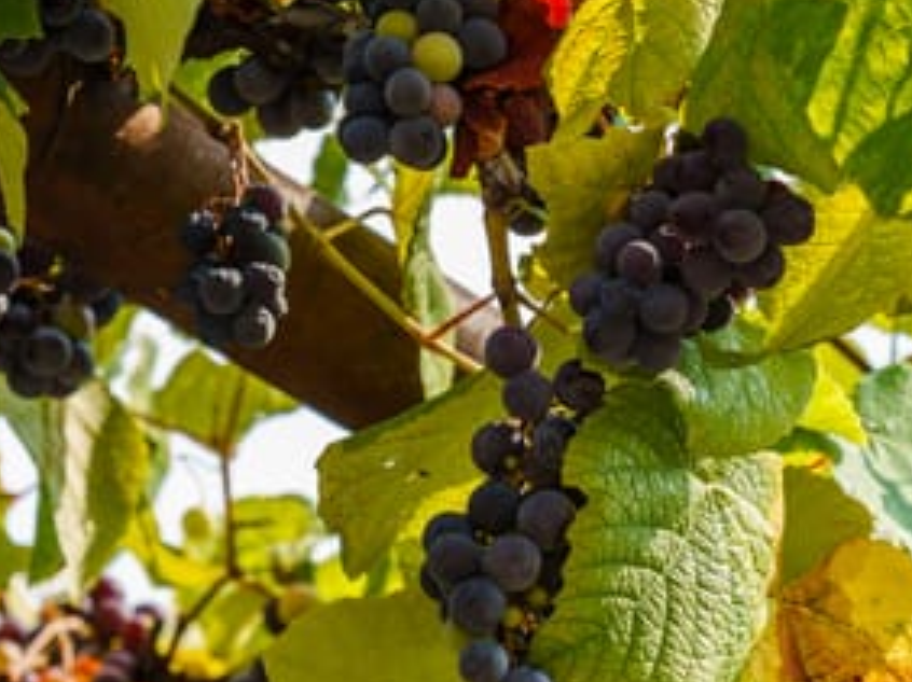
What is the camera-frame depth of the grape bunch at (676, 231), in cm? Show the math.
Opposite edges: (749, 145), (585, 350)
Actual span across the view ≈ 9.3 cm
Apparent span = sqrt((749 - 585)^2 + (350 - 145)^2) = 263 px
Focal length ≈ 2530 px
Distance from the camera = focal length * actual span / apparent span = 2530 * 9.3 / 263 = 89.5 cm
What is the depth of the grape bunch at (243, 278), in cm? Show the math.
Opposite edges: (247, 186), (246, 351)
Actual span across the view ≈ 7.3 cm
Apparent span = sqrt((247 - 246)^2 + (351 - 186)^2) = 165 px
Distance from the camera = focal length * actual span / apparent span = 2530 * 7.3 / 165 = 111.9 cm
